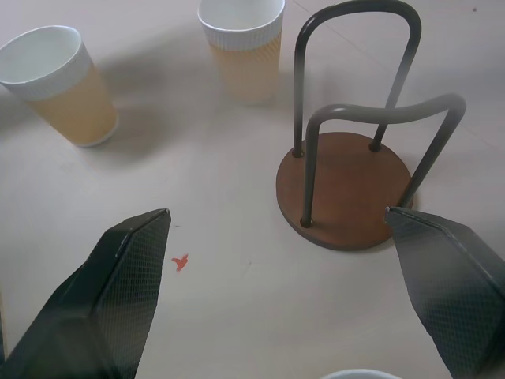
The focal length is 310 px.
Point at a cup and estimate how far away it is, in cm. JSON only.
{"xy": [39, 59], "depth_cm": 27.2}
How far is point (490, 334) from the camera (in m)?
0.061
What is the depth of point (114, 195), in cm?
27.1
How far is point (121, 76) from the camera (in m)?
0.353
